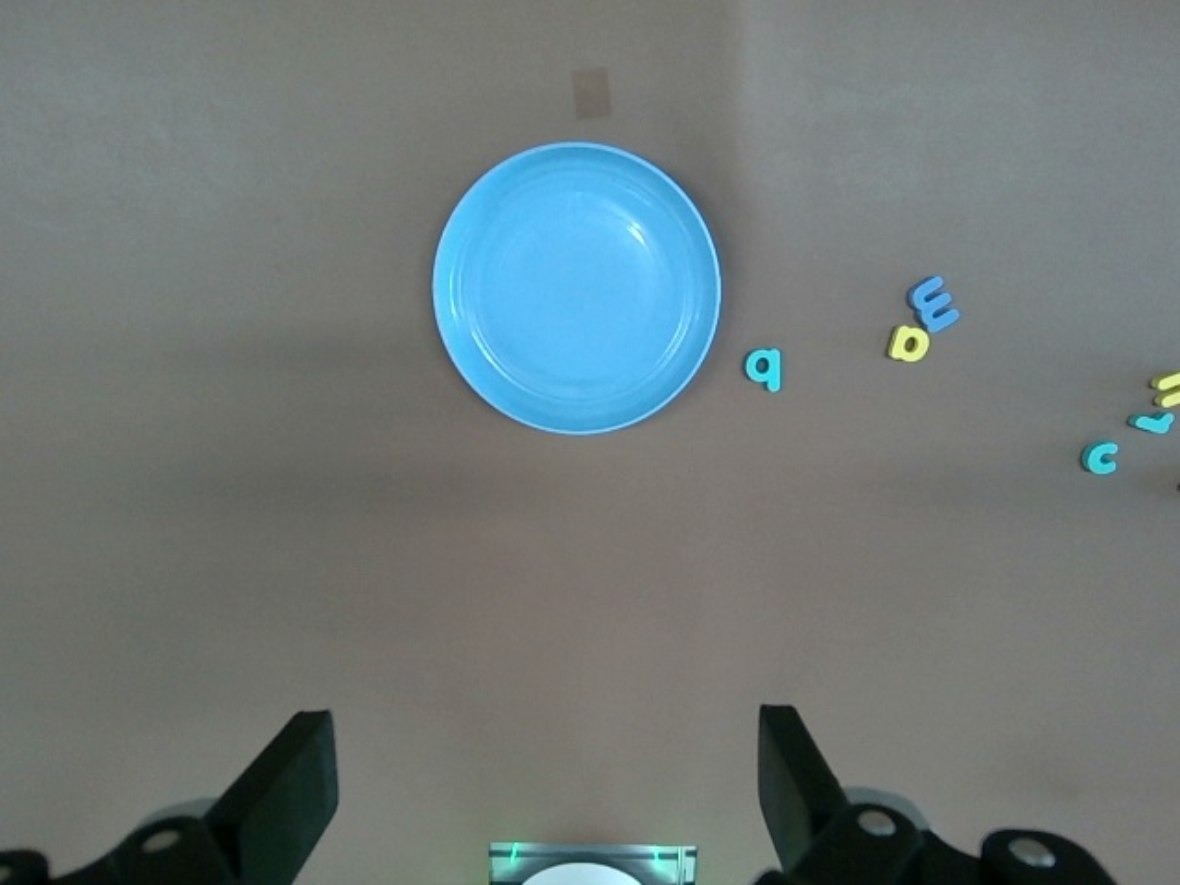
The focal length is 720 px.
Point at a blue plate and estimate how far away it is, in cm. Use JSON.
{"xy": [579, 275], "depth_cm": 50.6}
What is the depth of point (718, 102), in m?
0.474
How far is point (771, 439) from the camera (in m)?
0.545
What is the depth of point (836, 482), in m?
0.555
